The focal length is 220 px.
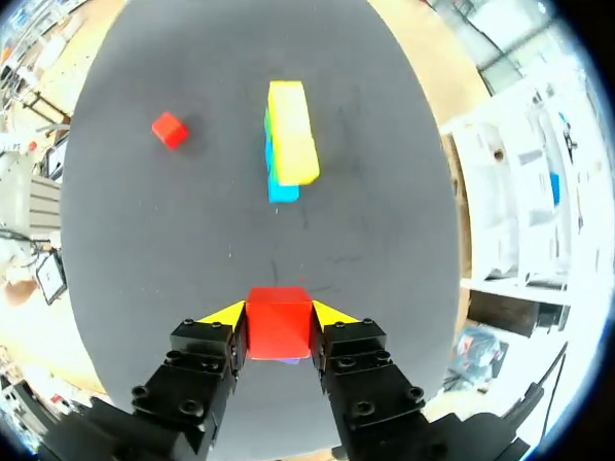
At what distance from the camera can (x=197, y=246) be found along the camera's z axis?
231mm

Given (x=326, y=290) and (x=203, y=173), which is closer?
(x=203, y=173)

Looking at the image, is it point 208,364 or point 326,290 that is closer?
point 208,364

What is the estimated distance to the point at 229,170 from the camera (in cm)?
24.1

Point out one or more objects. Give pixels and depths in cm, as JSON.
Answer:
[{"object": "held red cube", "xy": [278, 333], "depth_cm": 9.8}]

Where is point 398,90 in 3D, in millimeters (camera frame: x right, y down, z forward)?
(174, -253, 312)

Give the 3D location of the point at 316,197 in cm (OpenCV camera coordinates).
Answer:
(1.1, -4.1, 26.8)

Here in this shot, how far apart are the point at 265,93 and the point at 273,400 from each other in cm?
44.5

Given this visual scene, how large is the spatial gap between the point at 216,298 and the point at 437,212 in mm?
359

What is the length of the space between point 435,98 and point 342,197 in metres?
1.78

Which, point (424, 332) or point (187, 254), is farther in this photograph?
point (424, 332)

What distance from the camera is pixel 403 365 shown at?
30.7 centimetres

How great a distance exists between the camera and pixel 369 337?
0.07 metres

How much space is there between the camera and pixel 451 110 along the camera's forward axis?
1351mm

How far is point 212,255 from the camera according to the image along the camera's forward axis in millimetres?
235

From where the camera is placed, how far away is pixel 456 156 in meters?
1.26

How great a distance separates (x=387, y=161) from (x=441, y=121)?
5.117 feet

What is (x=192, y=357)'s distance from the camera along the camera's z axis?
62 mm
